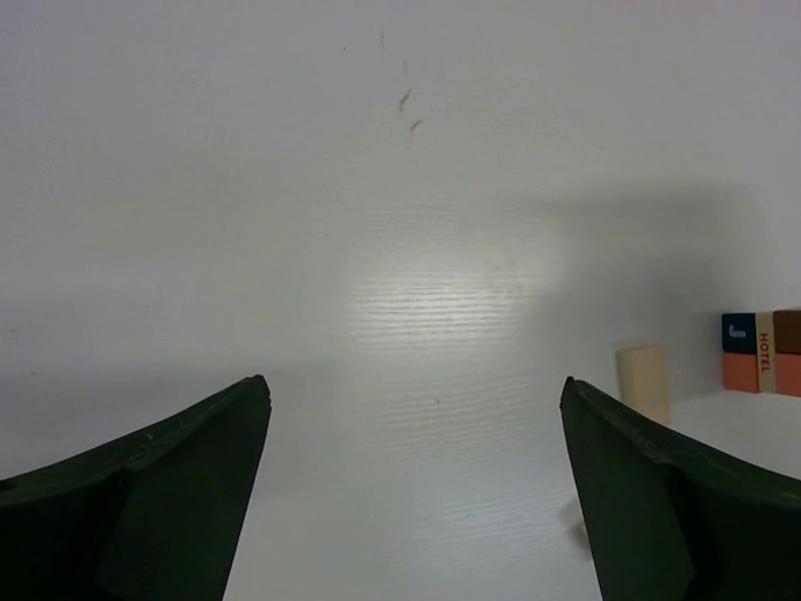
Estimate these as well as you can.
From fingertips to the pale wood block at (643, 381), what's the distance?
Options: 54.8 cm | 28.0 cm
=> 28.0 cm
How far should you strafe to line up with the red-orange cube at (739, 365)?
Options: right 24.2 cm | left 24.2 cm
=> right 24.2 cm
Say how far the tool tip is from the dark brown block at (793, 323).
Options: 97.1 cm | 33.2 cm | 67.9 cm | 47.5 cm
=> 33.2 cm
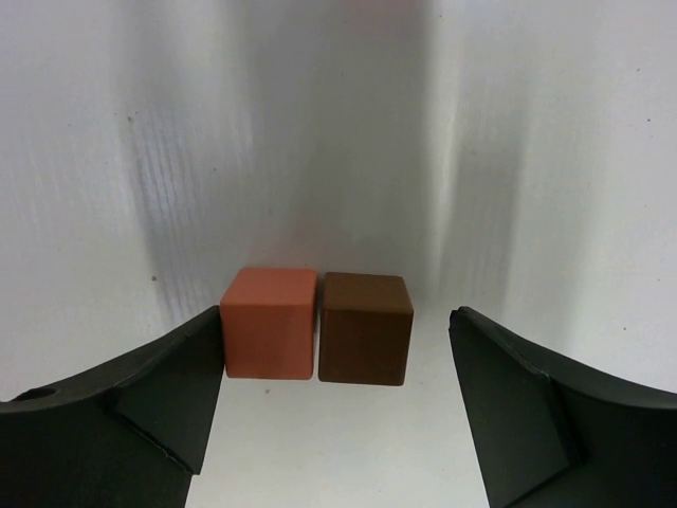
From fingertips to the brown block at (367, 311), what's the distance?
=> 2.0 cm
